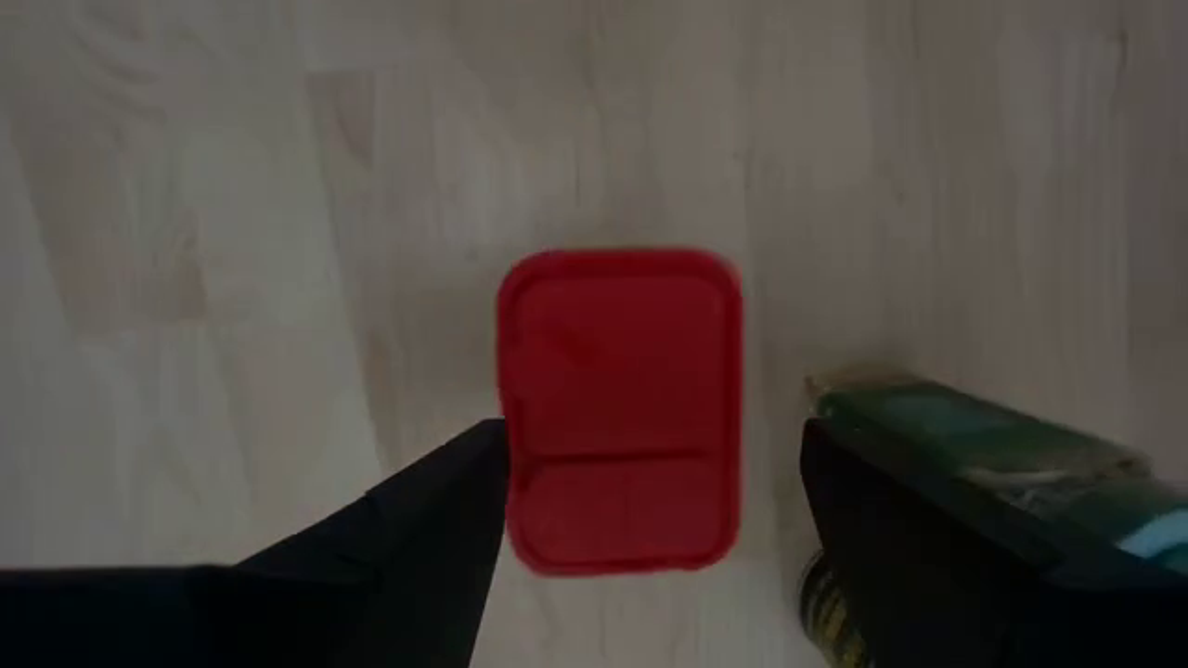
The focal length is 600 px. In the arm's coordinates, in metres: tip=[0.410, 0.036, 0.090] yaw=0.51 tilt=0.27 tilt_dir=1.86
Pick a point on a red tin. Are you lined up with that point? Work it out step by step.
Red tin: at (622, 409)
Where the gripper would land: (652, 428)
Offset right in the picture ≈ -0.006 m
Offset up in the picture ≈ 0.003 m
Picture right, in the arm's axes = (cos(yaw), sin(yaw)) = (cos(0.51), sin(0.51)) = (0.873, 0.488)
Picture up, in the arm's axes = (-sin(yaw), cos(yaw)) = (-0.488, 0.873)
Move = offset right × picture right + offset up × picture up = -0.006 × (0.873, 0.488) + 0.003 × (-0.488, 0.873) = (-0.007, 0.000) m
Target = tip + move = (0.410, 0.036) + (-0.007, 0.000) = (0.403, 0.036) m
Length of the move = √((-0.007)² + 0.000²) = 0.007 m
Lined up (within 0.02 m)? 0.007 < 0.02, so yes
